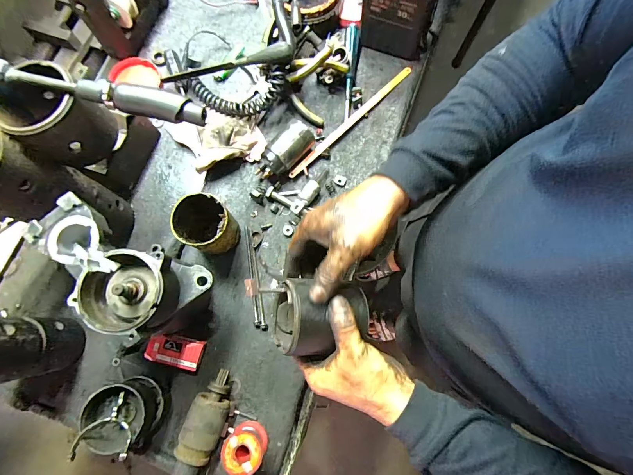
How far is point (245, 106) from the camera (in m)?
0.52
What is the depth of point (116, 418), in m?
0.39
